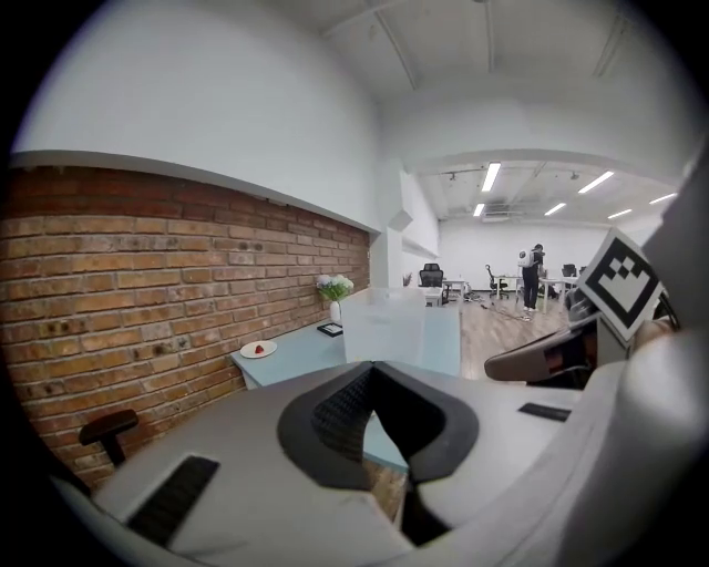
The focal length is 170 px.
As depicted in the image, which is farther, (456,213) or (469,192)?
(456,213)

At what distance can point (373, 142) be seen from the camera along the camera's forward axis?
1359 millimetres

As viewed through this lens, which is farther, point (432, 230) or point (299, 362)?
point (432, 230)

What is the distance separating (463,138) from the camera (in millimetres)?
1069

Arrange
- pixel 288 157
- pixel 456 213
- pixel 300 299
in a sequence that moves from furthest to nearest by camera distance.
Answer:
1. pixel 456 213
2. pixel 300 299
3. pixel 288 157

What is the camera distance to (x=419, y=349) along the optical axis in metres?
0.440

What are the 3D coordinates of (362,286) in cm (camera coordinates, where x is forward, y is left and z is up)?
(148.4, 1.8, -5.7)

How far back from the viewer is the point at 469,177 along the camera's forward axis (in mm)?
2889

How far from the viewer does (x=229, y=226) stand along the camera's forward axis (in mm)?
553

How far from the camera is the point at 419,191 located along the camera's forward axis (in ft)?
9.985

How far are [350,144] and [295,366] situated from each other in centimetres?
141.1

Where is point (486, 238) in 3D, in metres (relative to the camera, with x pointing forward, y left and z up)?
(4.691, -4.011, 1.360)

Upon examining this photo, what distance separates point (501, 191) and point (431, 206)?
193.3 cm

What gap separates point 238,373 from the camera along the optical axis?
0.558 meters

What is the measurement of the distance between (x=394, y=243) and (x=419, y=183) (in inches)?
91.87

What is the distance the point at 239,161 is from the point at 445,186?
417.7cm

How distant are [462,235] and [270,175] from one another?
5807 mm

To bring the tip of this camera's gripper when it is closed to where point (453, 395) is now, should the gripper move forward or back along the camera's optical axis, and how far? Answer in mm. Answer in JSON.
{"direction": "back", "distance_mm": 52}

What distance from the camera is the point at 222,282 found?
0.536m

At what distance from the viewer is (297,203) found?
0.747 metres

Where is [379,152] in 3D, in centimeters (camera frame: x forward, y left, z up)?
(146.1, -14.8, 131.3)

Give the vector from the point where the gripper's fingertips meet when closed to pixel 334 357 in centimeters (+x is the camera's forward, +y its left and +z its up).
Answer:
(48.1, 12.5, -24.0)

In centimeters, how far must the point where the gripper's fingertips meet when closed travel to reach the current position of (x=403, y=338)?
34.9

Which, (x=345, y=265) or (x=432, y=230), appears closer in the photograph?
(x=345, y=265)

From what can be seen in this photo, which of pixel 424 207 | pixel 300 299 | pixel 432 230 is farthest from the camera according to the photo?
pixel 432 230

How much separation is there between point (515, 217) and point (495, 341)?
15.309 feet

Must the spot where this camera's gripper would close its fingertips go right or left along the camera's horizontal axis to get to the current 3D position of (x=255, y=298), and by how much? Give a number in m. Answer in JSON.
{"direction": "left", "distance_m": 0.495}
